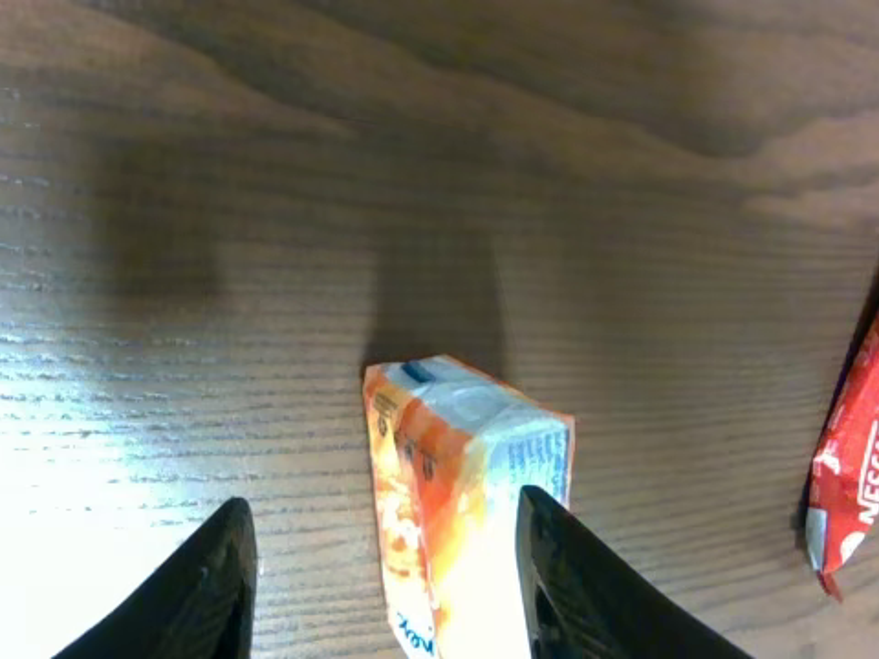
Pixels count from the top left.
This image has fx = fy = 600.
Relative to the orange tissue pack, does the red packet at <859, 438> belong to the background or the foreground of the shot?
the background

If the gripper moved a little to the left in this view, would it get closer to the red packet at <859, 438>?
no

If a zoomed-in crop is centered on the red packet at <859, 438> and I want it on the orange tissue pack instead, which way do I slide the crop, left or right?
left

Would the orange tissue pack need a longer hook than the red packet at <859, 438> to pull it in to the camera?
no

